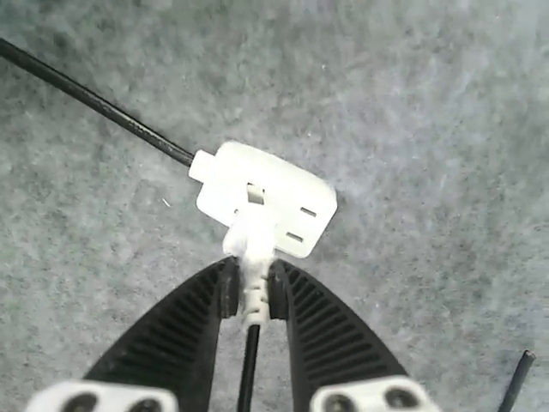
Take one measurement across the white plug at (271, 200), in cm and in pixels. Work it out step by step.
Actual size ≈ 5.7 cm
Endpoints: (192, 164), (326, 225)
Apparent size = sqrt((326 - 192)^2 + (225 - 164)^2) = 147 px
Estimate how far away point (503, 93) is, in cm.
13.5
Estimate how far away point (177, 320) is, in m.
0.09
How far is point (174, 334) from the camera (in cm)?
8.6
